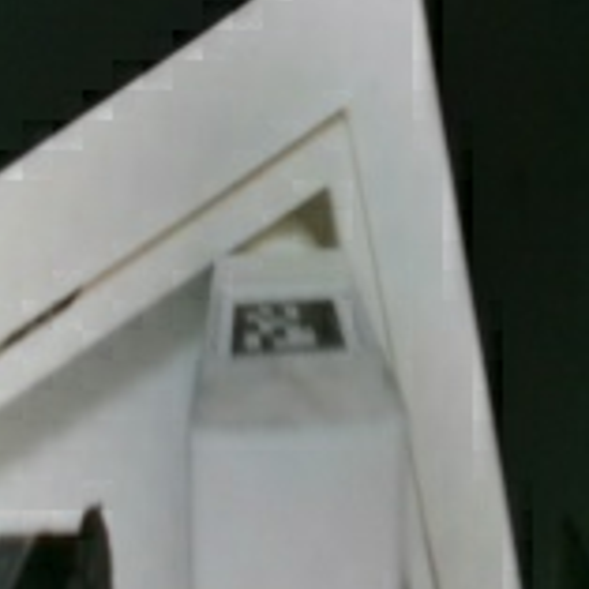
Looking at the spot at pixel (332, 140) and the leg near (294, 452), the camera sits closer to the leg near (294, 452).
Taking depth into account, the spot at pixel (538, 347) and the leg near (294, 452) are 12.0 cm apart.
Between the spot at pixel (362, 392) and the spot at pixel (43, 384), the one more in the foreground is the spot at pixel (362, 392).
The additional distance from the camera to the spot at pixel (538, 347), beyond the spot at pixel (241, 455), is 9.6 cm.
